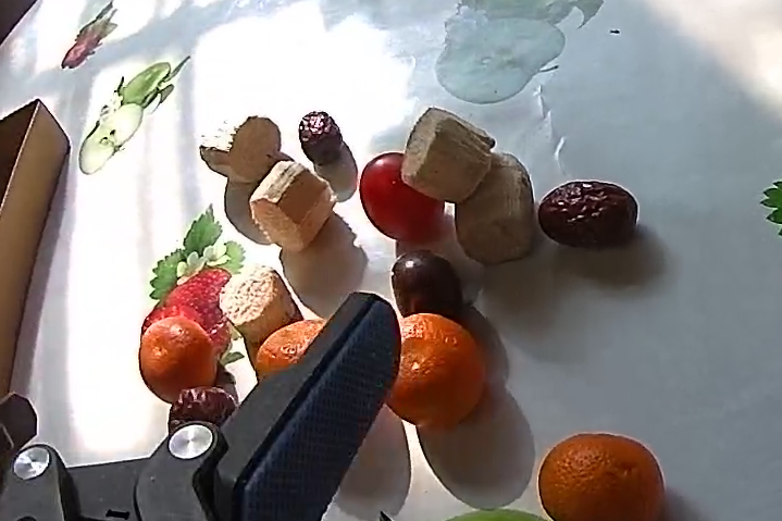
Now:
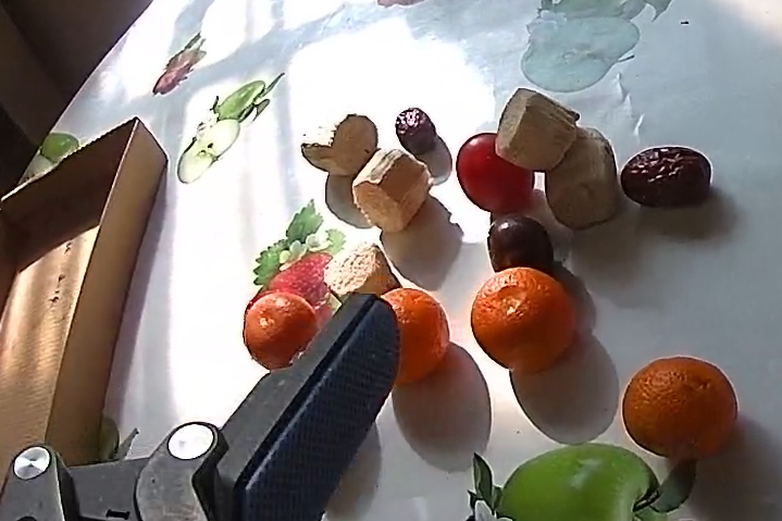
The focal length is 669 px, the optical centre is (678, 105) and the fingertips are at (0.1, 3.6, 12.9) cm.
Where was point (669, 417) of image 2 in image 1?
[590, 503]
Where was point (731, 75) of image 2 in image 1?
[663, 96]
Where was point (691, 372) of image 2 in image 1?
[613, 455]
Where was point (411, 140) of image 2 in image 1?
[315, 149]
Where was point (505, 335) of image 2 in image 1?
[409, 393]
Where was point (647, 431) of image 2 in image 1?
[566, 513]
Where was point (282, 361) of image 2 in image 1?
[178, 395]
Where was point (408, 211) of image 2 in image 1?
[309, 232]
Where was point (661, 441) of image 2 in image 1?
out of view
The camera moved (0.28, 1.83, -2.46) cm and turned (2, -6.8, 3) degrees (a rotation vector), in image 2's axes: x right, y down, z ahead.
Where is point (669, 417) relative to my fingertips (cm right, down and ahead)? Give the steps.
Match in image 1: (590, 503)
Lens distortion: too large to triangulate
Depth ~ 15.7 cm
Right of the camera ~ -0.2 cm
Down from the camera ~ 7.9 cm
From the fingertips = (right, down, depth) - fingertips = (-0.2, 7.9, 15.7) - (0.1, 3.6, 12.9) = (-0.3, 4.3, 2.8) cm
Between the fingers? no
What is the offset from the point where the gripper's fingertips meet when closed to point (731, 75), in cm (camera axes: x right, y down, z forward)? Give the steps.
Match in image 1: (663, 96)
Lens distortion: small
Without the rotation = (663, 96) rotated by (-2, 6.8, -3) degrees = (743, 118)
Disparity in y = 118 - 75 = 43 px
Pixels from centre = 118 - 105 = 13 px
Depth = (focal length * move down - pixels from centre * move ahead) / disparity = (669 * 1.83 - 13 * (-2.46)) / 43 = (1224.27 - (-31.98)) / 43 = 1256.25 / 43 = 29.2 cm
Right of the camera = (x - centre x) * depth / focal length = (731 - 678) * 29.2 / 669 = 2.3 cm
Down from the camera = (y - centre y) * depth / focal length = (75 - 105) * 29.2 / 669 = -1.3 cm
From the fingertips = (right, down, depth) - fingertips = (2.3, -1.3, 29.2) - (0.1, 3.6, 12.9) = (2.2, -4.9, 16.3) cm
Between the fingers? no
